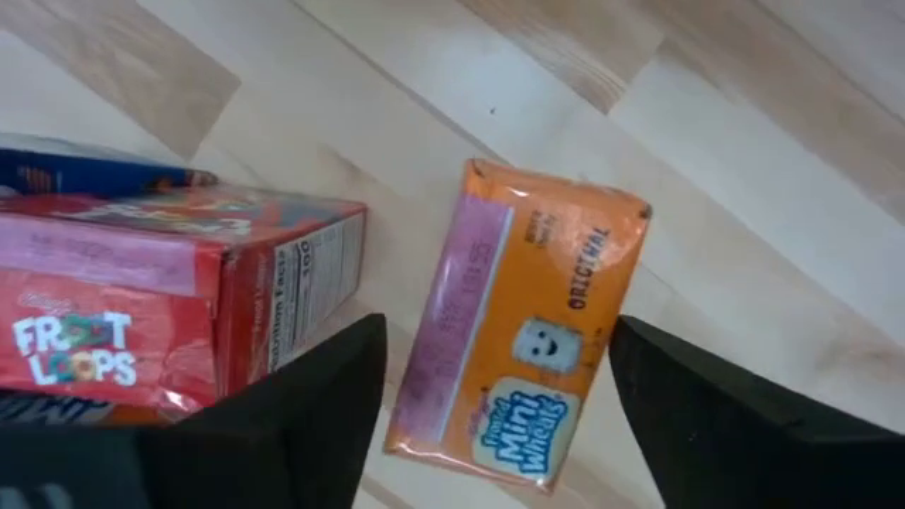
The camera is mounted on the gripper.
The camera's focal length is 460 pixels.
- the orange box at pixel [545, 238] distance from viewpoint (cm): 9.4
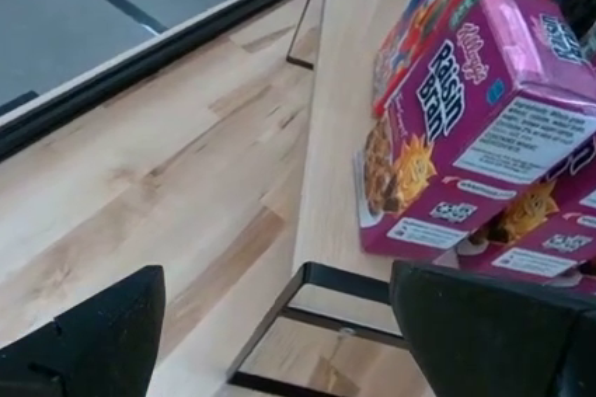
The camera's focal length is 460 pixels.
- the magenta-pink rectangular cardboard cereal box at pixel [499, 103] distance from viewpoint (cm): 16.3
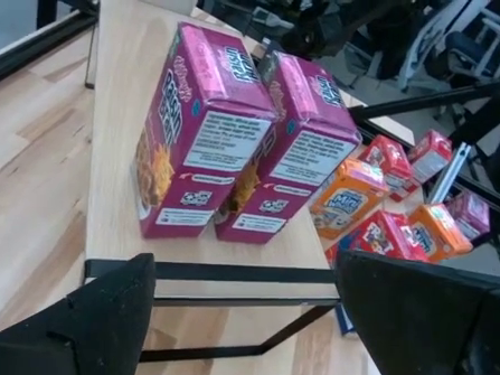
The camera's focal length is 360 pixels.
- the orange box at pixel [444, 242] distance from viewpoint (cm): 46.1
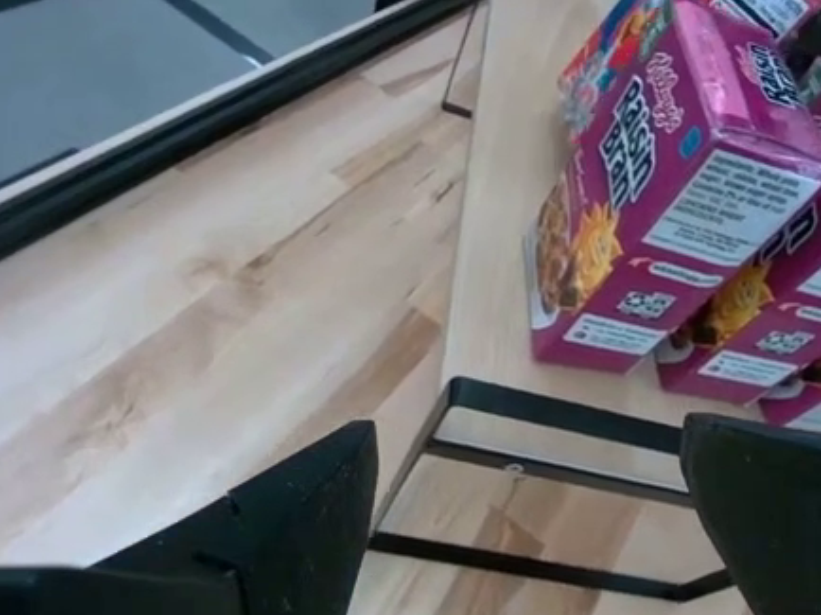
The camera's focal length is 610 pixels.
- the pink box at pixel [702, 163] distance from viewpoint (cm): 16.8
